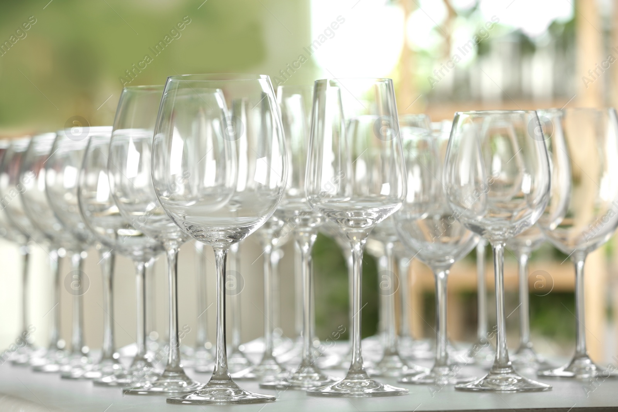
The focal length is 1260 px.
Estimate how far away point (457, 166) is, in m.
0.933
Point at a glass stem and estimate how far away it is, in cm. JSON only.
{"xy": [357, 306], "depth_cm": 90.5}
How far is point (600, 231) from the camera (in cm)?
101.4
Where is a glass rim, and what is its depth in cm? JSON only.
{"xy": [218, 77], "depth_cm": 89.0}
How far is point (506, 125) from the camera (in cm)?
94.4
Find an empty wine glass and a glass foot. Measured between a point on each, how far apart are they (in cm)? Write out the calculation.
Empty wine glass: pixel (219, 183), depth ≈ 84.6 cm
Glass foot: pixel (221, 395), depth ≈ 84.9 cm
Difference in the image plane ≈ 14.3 cm
Depth difference = 84.9 - 84.6 = 0.3 cm
Distance = √(difference in the image plane² + depth difference²) = √(14.3² + 0.3²) = 14.3 cm
